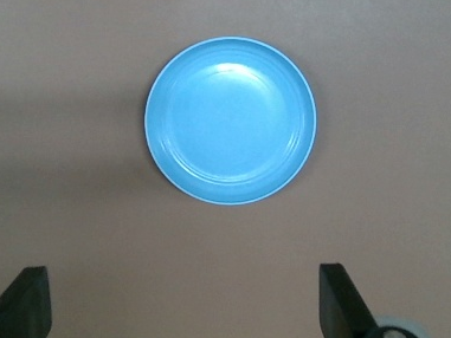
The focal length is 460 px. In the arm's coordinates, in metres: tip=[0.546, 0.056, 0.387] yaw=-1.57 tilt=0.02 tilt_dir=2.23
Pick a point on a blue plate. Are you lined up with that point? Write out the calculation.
Blue plate: at (230, 114)
Going straight down, the gripper lands at: (209, 113)
Gap right in the image ≈ 0.024 m
Gap up in the image ≈ -0.001 m
Image right, in the arm's axes = (cos(yaw), sin(yaw)) = (cos(-1.57), sin(-1.57)) = (0.001, -1.000)
Image up, in the arm's axes = (-sin(yaw), cos(yaw)) = (1.000, 0.001)
Move = gap right × image right + gap up × image up = 0.024 × (0.001, -1.000) + (-0.001) × (1.000, 0.001) = (-0.001, -0.024) m
Target = tip + move = (0.546, 0.056) + (-0.001, -0.024) = (0.545, 0.032) m
Distance to move = √((-0.001)² + (-0.024)²) = 0.024 m
Lined up (within 0.02 m)? 0.024 ≥ 0.02, so no
